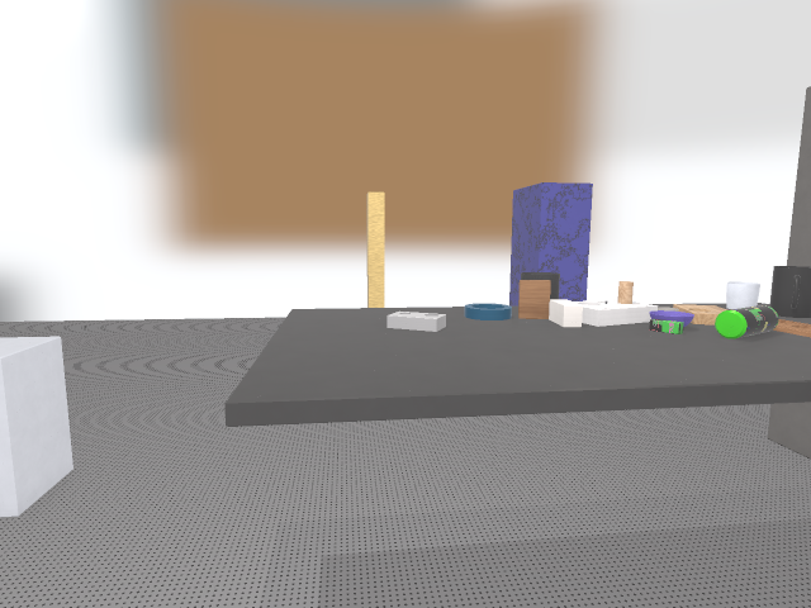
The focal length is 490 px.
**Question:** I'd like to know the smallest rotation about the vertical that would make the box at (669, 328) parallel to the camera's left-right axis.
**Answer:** 47°

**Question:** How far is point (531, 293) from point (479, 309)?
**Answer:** 124 millimeters

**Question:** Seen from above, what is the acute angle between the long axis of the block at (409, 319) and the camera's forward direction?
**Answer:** 68°

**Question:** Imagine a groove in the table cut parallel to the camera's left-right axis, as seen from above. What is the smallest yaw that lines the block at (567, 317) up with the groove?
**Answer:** 88°

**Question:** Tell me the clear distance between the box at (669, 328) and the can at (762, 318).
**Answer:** 50 millimeters

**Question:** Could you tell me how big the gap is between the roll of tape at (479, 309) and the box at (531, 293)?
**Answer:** 14 millimeters

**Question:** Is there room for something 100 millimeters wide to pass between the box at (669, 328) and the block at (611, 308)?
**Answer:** no

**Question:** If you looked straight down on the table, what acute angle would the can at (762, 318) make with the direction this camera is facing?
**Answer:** 58°

